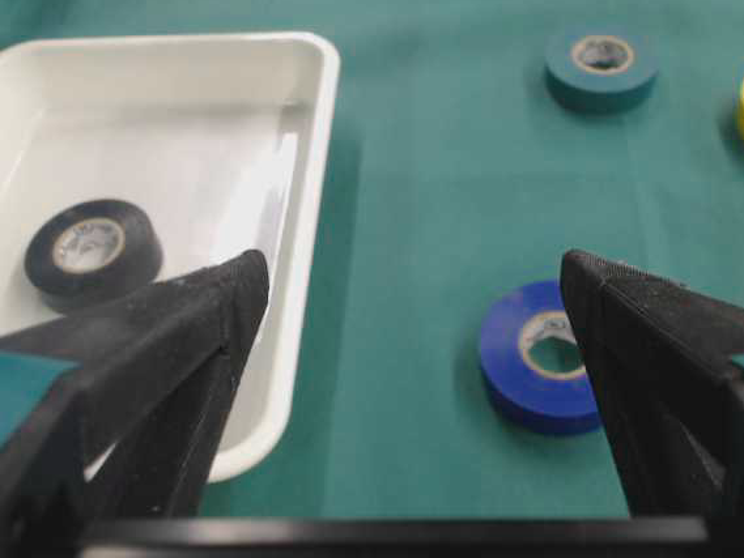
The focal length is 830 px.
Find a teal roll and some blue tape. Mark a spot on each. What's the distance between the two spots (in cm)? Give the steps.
Teal roll: pixel (599, 64), depth ≈ 53.1 cm
Blue tape: pixel (544, 404), depth ≈ 37.0 cm
Offset in the image plane ≈ 19.5 cm
Depth offset = 53.1 − 37.0 = 16.1 cm
Distance = √(offset in the image plane² + depth offset²) = √(19.5² + 16.1²) = 25.3 cm
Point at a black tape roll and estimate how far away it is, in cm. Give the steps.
Location: (97, 251)
Opposite edges: (33, 283), (150, 224)
Apparent size = √((150 − 33)² + (283 − 224)²) = 131 px
True size ≈ 6.6 cm
Depth = focal length × true size ÷ apparent size = 830 × 6.6 ÷ 131 = 41.8 cm
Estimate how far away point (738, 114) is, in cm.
50.2
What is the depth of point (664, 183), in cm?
47.7
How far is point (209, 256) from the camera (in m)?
0.46
